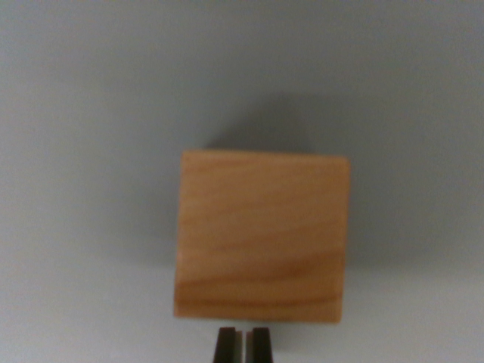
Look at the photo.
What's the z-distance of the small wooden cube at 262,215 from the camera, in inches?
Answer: 4.6 inches.
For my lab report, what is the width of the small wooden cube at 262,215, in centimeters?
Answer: 4.3 centimeters.
